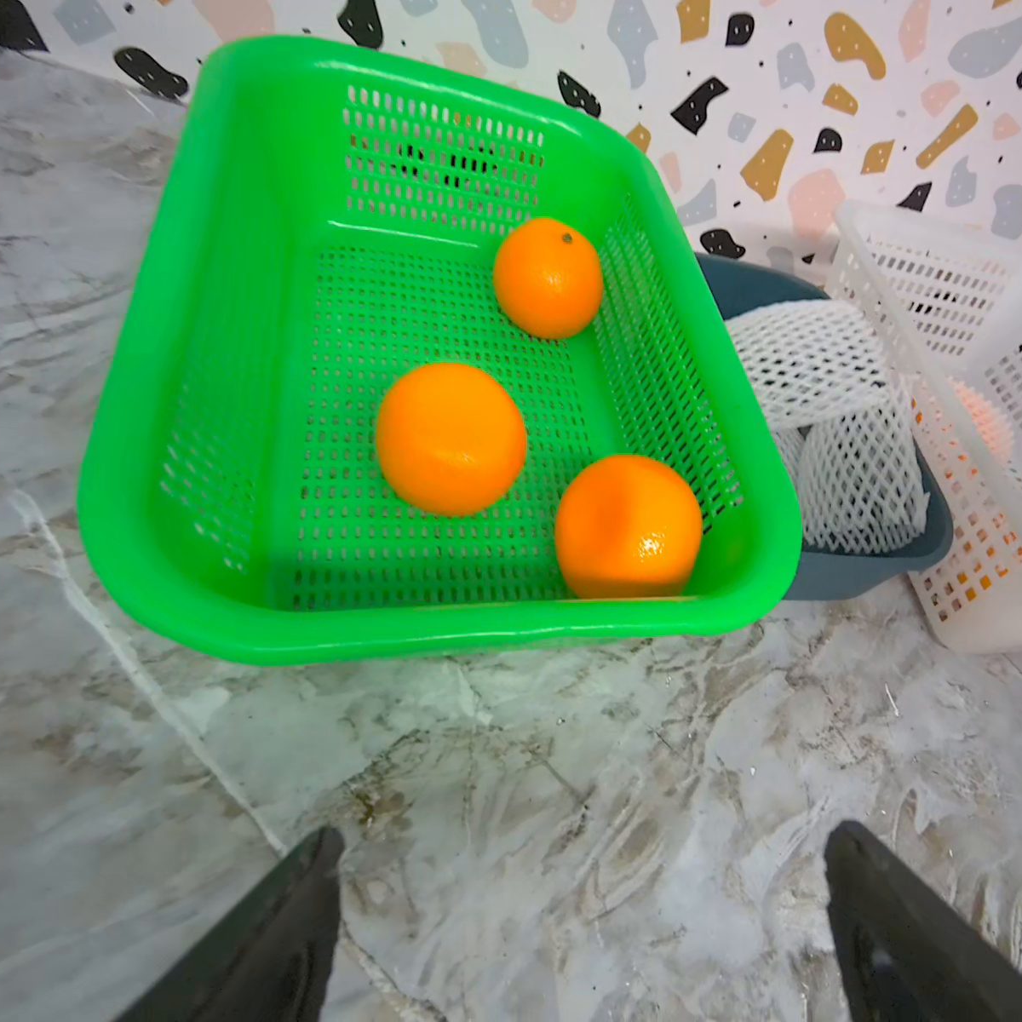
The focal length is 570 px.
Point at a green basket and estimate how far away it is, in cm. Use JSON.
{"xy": [434, 632], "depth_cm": 18.9}
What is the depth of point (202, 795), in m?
0.221
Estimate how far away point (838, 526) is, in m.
0.335
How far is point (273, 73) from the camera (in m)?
0.327
